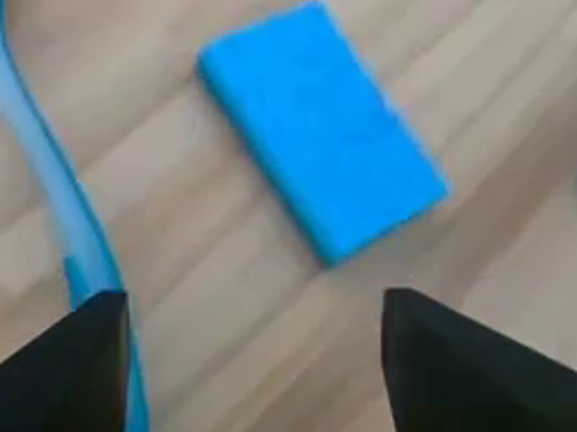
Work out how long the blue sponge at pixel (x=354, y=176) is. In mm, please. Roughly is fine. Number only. 102
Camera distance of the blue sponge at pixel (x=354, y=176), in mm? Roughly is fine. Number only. 304
